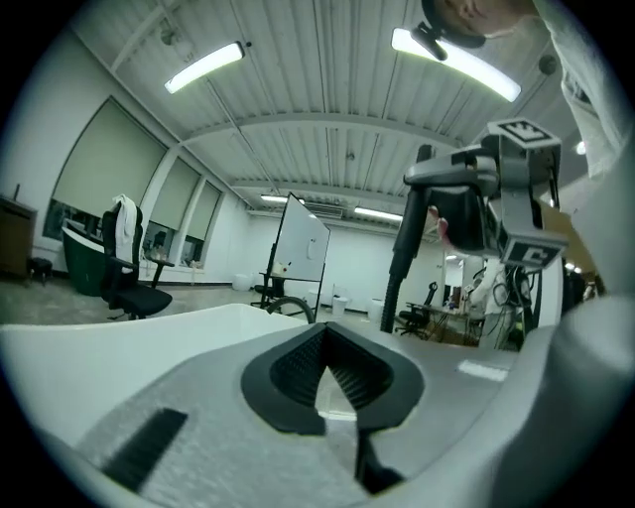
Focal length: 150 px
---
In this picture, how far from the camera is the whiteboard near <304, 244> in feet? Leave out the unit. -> 5.9
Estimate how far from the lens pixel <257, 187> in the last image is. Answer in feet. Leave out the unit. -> 10.9
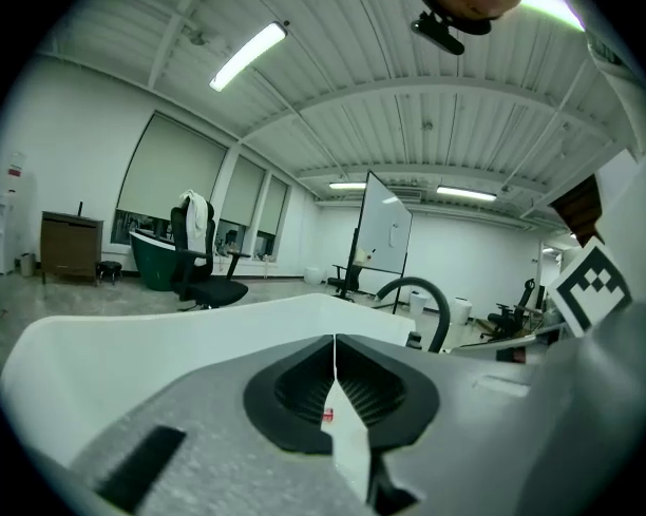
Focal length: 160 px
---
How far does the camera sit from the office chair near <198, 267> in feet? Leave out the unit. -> 4.0
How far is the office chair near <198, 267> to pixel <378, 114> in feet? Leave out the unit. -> 9.1
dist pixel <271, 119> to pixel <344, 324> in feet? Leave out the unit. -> 9.7
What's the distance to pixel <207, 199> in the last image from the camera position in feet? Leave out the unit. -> 8.4
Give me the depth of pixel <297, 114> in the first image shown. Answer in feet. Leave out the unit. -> 5.0
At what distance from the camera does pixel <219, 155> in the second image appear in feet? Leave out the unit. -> 8.1
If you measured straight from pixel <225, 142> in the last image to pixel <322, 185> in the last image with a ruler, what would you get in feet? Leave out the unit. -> 8.6
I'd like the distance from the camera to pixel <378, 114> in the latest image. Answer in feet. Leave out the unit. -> 5.4
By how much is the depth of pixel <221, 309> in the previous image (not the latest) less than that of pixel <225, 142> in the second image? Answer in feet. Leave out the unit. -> 5.1
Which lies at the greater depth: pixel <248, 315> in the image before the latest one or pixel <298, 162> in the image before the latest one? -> pixel <298, 162> in the image before the latest one
